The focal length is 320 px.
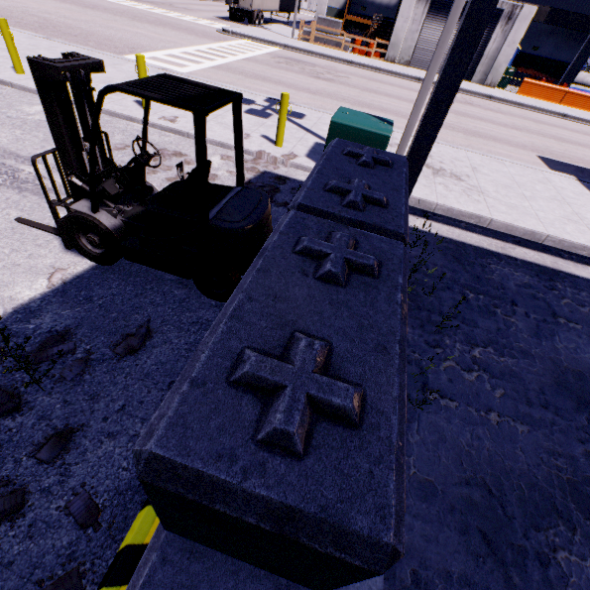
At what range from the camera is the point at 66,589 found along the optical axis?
2.10 metres

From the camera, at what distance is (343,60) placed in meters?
22.8

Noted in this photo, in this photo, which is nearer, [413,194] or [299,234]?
[299,234]

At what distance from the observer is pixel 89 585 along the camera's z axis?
214cm

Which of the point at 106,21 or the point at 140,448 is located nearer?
the point at 140,448

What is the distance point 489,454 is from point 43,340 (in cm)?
541

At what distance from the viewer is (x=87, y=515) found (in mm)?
2391

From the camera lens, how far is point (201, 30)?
22886 millimetres

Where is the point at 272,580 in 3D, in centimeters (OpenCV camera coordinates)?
(-12, 148, 166)

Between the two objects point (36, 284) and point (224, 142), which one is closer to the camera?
point (36, 284)

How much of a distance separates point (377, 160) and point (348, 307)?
7.79 feet

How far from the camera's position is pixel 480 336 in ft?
17.7

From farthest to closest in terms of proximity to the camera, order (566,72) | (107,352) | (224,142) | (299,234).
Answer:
(566,72), (224,142), (107,352), (299,234)

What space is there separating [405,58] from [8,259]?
3088cm

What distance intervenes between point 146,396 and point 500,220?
7.81 meters

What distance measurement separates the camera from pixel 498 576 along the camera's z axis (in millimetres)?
3247

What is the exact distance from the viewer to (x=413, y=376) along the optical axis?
4675 millimetres

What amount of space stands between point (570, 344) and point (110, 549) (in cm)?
706

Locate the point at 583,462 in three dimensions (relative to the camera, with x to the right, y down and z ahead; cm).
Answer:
(376, 218, 420)

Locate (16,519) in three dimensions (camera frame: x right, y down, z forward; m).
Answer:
(-2.03, 1.63, 2.30)

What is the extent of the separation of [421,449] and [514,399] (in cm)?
181

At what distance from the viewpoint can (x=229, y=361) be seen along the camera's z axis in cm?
139

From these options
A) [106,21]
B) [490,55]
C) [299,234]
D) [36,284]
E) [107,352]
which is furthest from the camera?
[490,55]
